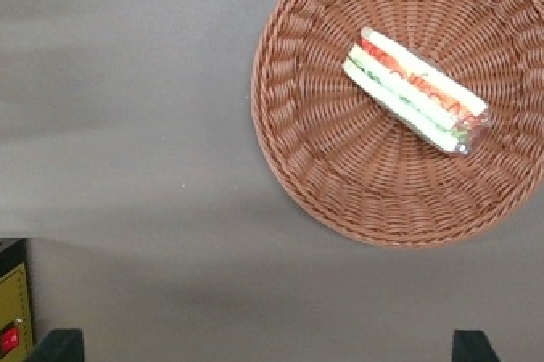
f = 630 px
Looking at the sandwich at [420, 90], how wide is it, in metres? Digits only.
0.053
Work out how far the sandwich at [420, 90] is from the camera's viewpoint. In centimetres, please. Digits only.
52.6
